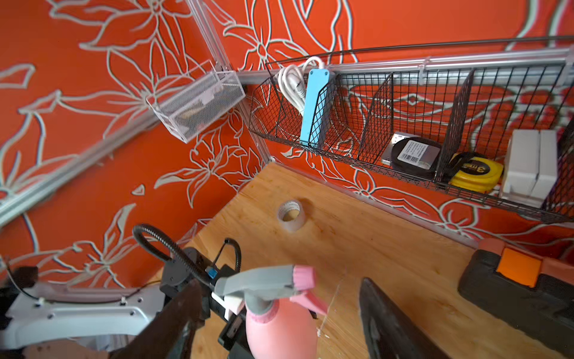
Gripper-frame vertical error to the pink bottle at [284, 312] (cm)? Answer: 11.5 cm down
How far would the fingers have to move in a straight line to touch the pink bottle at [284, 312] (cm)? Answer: approximately 12.9 cm
